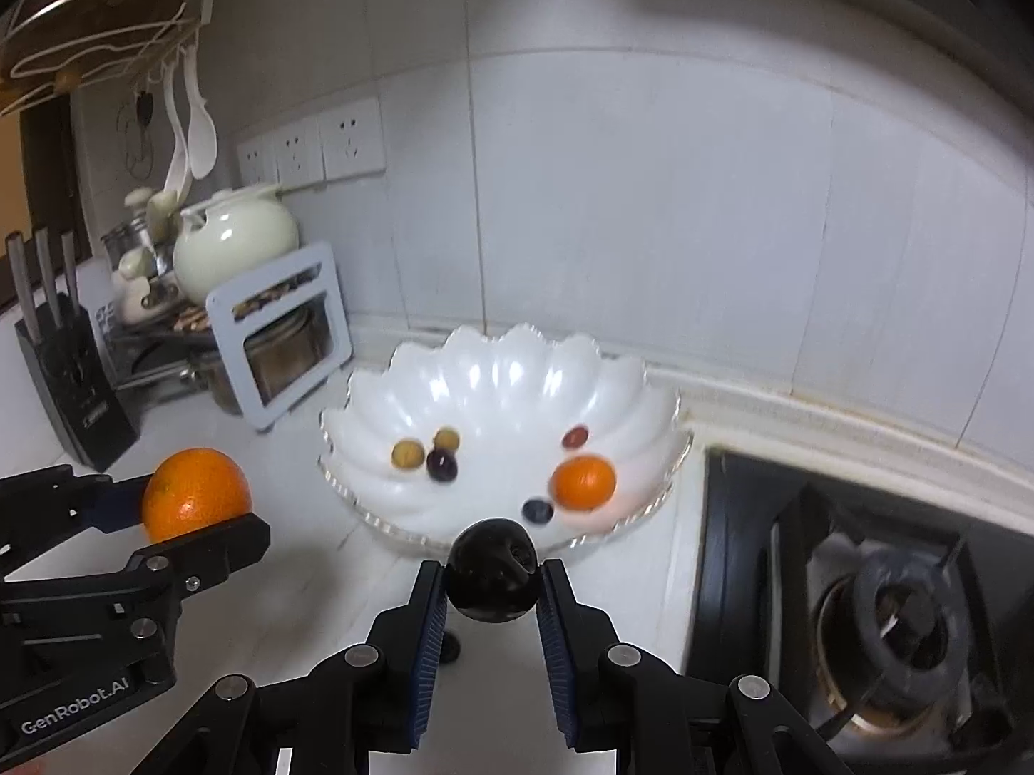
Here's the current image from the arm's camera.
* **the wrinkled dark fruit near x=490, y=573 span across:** 2.4 cm
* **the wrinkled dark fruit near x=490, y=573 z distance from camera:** 10.6 cm
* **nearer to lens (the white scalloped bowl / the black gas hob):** The black gas hob
